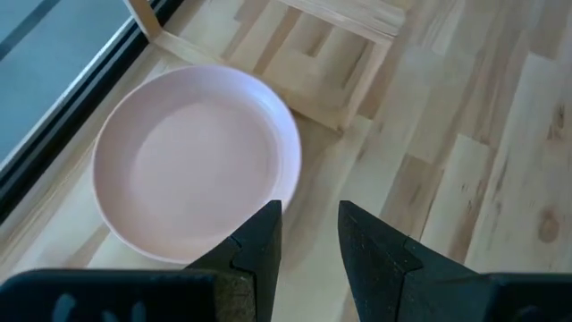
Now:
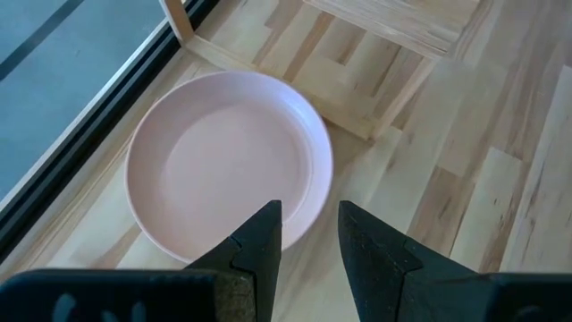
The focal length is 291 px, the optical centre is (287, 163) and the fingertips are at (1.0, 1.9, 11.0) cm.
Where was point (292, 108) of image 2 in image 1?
[262, 102]
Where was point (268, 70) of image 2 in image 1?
[237, 63]
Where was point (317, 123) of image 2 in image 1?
[286, 116]
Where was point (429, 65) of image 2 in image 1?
[382, 51]
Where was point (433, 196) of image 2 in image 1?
[403, 184]
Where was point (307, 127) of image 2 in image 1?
[277, 120]
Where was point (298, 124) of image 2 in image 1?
[268, 118]
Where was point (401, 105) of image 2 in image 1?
[363, 94]
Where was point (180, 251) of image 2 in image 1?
[150, 249]
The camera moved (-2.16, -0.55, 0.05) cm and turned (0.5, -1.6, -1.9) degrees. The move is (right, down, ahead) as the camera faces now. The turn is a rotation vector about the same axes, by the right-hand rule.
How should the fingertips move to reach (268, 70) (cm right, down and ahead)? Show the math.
Match in image 1: (237, 63)
Lens distortion: small
Without the rotation = (237, 63) rotated by (-0.5, 1.6, 1.9) degrees = (249, 65)
Parallax in x = 249 - 268 = -19 px
Pixels from centre = 249 - 287 = -38 px
Depth = (focal length · move right - pixels from centre · move ahead) / parallax = (291 · (-2.16) - (-38) · 0.05) / (-19) = (-628.56 - (-1.9)) / (-19) = -626.66 / (-19) = 33.0 cm
Right of the camera = (x - centre x) · depth / focal length = (268 - 287) · 33.0 / 291 = -2.2 cm
Down from the camera = (y - centre y) · depth / focal length = (70 - 163) · 33.0 / 291 = -10.5 cm
From the fingertips = (right, down, depth) - fingertips = (-2.2, -10.5, 33.0) - (1.0, 1.9, 11.0) = (-3.2, -12.4, 22.0) cm
Between the fingers? no
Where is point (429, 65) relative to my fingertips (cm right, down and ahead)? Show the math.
Match in image 1: (382, 51)
Lens distortion: small
Without the rotation = (382, 51) rotated by (-0.5, 1.6, 1.9) degrees = (394, 56)
Parallax in x = 394 - 429 = -35 px
Pixels from centre = 394 - 287 = 107 px
Depth = (focal length · move right - pixels from centre · move ahead) / parallax = (291 · (-2.16) - 107 · 0.05) / (-35) = (-628.56 - 5.35) / (-35) = -633.91 / (-35) = 18.1 cm
Right of the camera = (x - centre x) · depth / focal length = (429 - 287) · 18.1 / 291 = 8.8 cm
Down from the camera = (y - centre y) · depth / focal length = (65 - 163) · 18.1 / 291 = -6.1 cm
From the fingertips = (right, down, depth) - fingertips = (8.8, -6.1, 18.1) - (1.0, 1.9, 11.0) = (7.8, -8.0, 7.1) cm
Between the fingers? no
